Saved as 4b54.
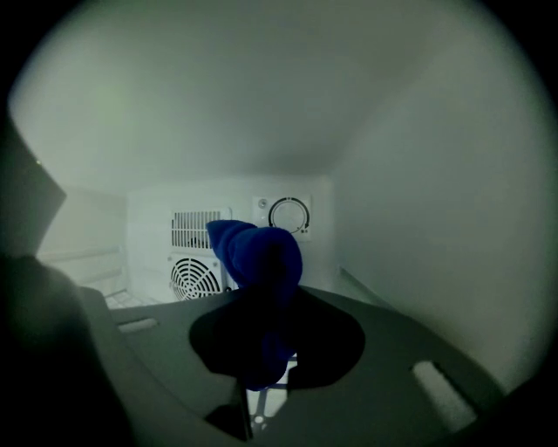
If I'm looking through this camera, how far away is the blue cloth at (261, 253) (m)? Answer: 0.095 m
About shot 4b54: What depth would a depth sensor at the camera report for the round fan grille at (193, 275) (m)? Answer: 0.143 m
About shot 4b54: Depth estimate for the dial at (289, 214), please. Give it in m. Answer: 0.147 m
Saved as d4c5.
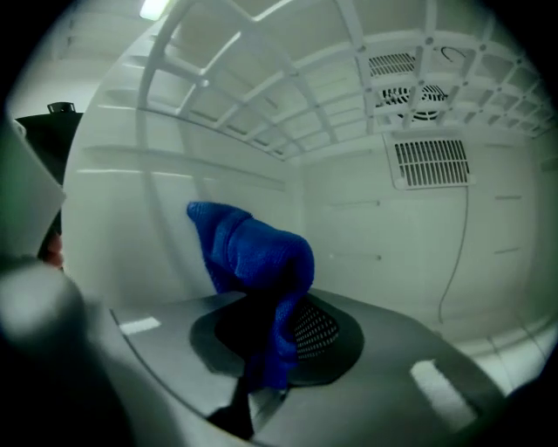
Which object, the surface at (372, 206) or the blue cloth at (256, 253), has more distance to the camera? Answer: the surface at (372, 206)
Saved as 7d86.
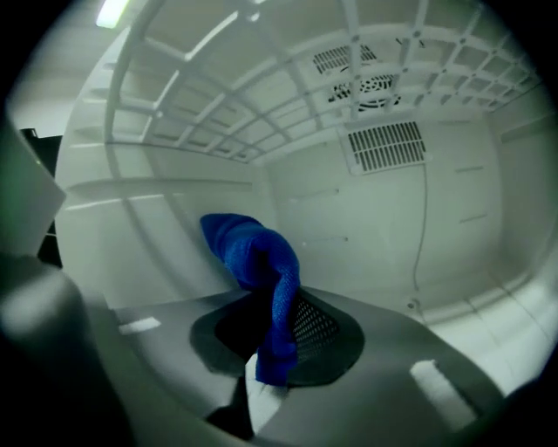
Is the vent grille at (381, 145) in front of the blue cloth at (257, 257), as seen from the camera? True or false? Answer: false
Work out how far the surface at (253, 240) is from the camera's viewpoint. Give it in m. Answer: 0.085 m
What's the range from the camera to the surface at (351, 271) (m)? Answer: 0.154 m
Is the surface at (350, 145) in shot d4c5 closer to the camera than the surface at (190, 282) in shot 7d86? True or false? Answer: false
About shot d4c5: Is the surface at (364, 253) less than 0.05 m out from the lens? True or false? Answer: false
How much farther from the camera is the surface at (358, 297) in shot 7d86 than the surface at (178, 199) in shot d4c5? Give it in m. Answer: 0.083 m
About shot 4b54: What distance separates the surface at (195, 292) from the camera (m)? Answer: 0.142 m
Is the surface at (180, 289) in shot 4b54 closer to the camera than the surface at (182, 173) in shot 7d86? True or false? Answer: false
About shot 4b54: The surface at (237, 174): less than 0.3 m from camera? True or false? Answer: true
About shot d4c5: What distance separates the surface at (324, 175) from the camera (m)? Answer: 0.156 m
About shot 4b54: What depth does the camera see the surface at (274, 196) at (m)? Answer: 0.147 m
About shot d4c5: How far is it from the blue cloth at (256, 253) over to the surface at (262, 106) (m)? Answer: 0.167 m
